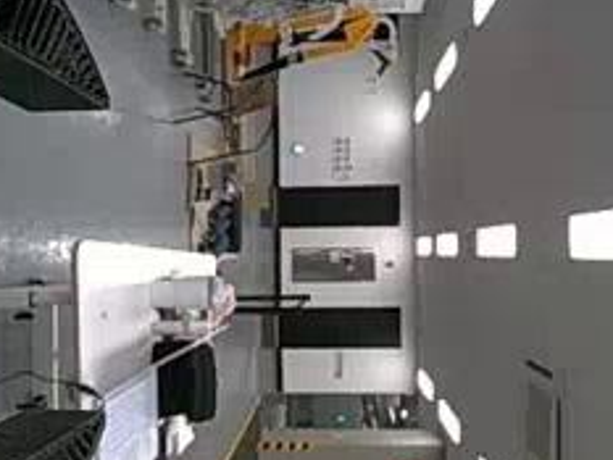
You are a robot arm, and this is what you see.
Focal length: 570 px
1. distance camera the spot at pixel (559, 295)
Measure in metres.
The photo places the spot at pixel (559, 295) at a depth of 3.73 metres.
2. What's the 3D distance the spot at pixel (309, 193) to the spot at pixel (506, 371) (metres)?
The real-world distance between the spot at pixel (309, 193) and the spot at pixel (506, 371) is approximately 4.27 metres.
3. How far off is the spot at pixel (559, 295) from the spot at pixel (272, 366) (metres)?
From the spot at pixel (272, 366) to the spot at pixel (559, 295) it is 5.42 metres.
4. In terms of distance to the camera, which is greater: the spot at pixel (272, 366) or the spot at pixel (172, 174)?
In terms of distance to the camera, between the spot at pixel (272, 366) and the spot at pixel (172, 174) the larger belongs to the spot at pixel (272, 366).
5. So how far is the spot at pixel (167, 6) from the spot at pixel (359, 327) (metres)?
Measured point to point, the spot at pixel (167, 6) and the spot at pixel (359, 327) are 5.70 metres apart.
6. Compute the depth of the spot at pixel (309, 193) in camera coordinates. Measure in metres.
The z-distance from the camera to the spot at pixel (309, 193) is 8.29 metres.
7. What distance separates the spot at pixel (167, 6) from the camera (metres)?
The spot at pixel (167, 6) sits 3.97 metres from the camera.
8. Nearer to camera: the spot at pixel (359, 327), or the spot at pixel (506, 371)?
Between the spot at pixel (359, 327) and the spot at pixel (506, 371), the one more in the foreground is the spot at pixel (506, 371).
